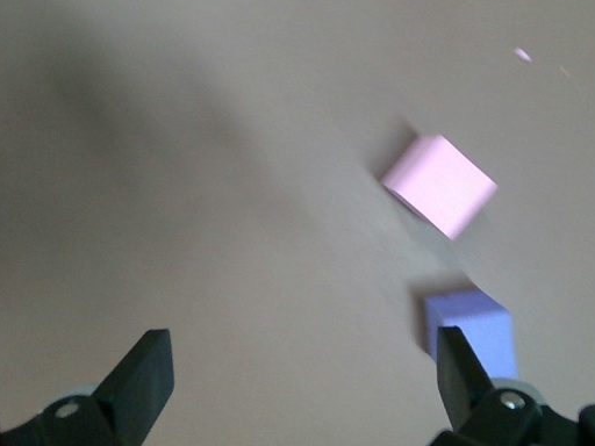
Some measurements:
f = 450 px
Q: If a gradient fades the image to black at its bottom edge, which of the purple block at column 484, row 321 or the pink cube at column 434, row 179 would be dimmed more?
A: The purple block
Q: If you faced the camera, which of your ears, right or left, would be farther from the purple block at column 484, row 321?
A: Right
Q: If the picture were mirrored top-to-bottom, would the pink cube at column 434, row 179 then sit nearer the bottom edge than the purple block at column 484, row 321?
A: Yes
